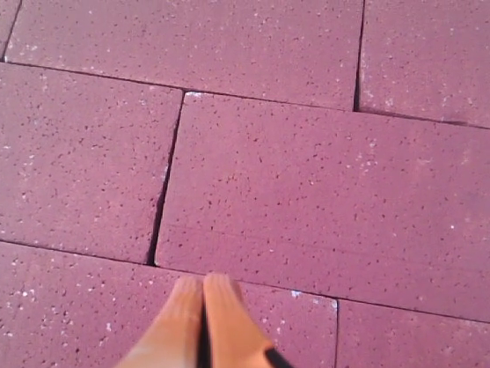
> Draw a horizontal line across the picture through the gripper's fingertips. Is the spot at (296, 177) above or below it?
above
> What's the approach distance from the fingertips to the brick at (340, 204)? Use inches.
around 5.8 inches
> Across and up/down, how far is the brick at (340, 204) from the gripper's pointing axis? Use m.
0.085 metres right; 0.029 metres down
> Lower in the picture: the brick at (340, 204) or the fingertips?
the fingertips
